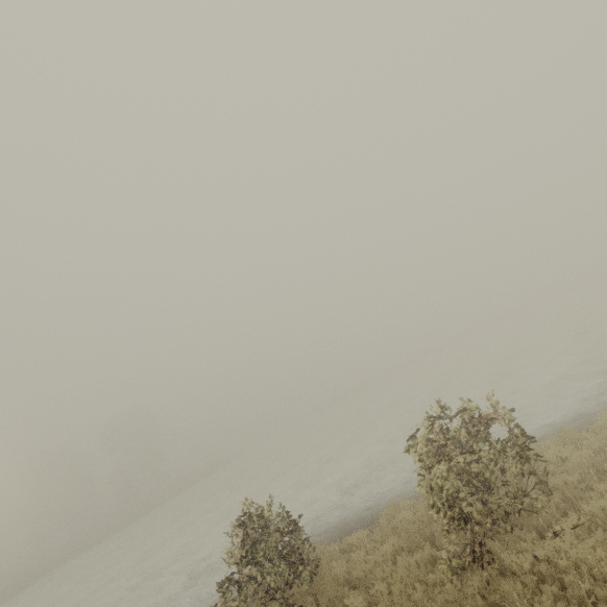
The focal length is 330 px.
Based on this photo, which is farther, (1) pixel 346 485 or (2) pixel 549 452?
(1) pixel 346 485

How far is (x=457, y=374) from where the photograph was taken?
3208 centimetres

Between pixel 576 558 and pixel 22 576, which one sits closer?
pixel 576 558

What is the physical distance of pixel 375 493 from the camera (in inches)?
506

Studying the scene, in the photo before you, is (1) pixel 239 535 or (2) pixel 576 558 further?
(1) pixel 239 535

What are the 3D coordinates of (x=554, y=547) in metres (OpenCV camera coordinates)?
(4.18, 4.09, 5.62)

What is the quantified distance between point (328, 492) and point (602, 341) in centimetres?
1728

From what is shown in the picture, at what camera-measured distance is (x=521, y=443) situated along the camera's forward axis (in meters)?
6.86

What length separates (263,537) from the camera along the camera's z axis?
7.68 meters

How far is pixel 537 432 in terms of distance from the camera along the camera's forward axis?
11.4 metres

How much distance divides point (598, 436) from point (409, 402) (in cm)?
2307

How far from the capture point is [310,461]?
25.6 meters

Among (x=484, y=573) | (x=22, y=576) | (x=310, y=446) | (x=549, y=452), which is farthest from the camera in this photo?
(x=22, y=576)

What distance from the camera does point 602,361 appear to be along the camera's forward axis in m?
15.5

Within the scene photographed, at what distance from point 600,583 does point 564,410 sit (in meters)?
8.84

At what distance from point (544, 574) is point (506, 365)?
76.9ft

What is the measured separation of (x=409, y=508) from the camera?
970 centimetres

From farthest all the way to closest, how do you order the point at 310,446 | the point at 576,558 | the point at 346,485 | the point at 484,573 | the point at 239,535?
the point at 310,446
the point at 346,485
the point at 239,535
the point at 484,573
the point at 576,558

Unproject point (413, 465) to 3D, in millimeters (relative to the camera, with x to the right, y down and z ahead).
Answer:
(4568, 6805, 13945)
